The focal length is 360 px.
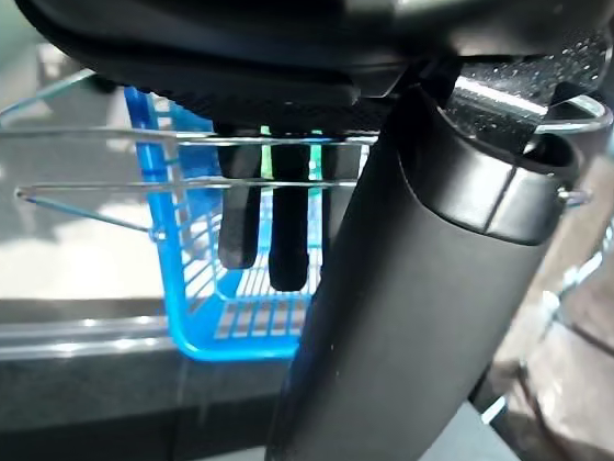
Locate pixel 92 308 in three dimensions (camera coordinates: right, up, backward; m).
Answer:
(-0.378, -0.138, -0.655)

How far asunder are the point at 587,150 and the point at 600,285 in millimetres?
347

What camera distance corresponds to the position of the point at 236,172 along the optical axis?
14.7 centimetres

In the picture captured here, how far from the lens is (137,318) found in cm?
60.8

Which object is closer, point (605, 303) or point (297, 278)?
point (297, 278)

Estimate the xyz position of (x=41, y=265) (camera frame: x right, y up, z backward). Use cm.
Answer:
(-44.3, -5.7, -62.0)

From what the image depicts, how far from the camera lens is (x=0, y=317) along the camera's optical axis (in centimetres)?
60.7

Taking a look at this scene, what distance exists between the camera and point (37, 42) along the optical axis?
500 mm

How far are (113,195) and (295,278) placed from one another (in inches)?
21.73

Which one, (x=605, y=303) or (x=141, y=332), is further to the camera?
(x=605, y=303)

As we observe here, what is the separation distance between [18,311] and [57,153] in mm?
274

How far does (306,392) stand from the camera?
8.8cm

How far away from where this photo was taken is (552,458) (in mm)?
920

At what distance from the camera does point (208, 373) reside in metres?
0.64

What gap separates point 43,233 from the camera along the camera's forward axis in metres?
0.60

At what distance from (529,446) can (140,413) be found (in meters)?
1.00

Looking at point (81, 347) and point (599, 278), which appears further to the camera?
point (599, 278)

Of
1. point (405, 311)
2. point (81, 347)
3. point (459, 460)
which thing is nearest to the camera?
point (405, 311)

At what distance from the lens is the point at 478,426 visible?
2.984 feet

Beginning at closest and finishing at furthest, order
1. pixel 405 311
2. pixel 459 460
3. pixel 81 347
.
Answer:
pixel 405 311
pixel 81 347
pixel 459 460

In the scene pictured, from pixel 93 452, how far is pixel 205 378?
0.708ft

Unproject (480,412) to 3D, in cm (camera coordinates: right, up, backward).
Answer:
(50.0, -52.2, -101.8)

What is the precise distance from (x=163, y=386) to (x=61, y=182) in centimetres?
37.1
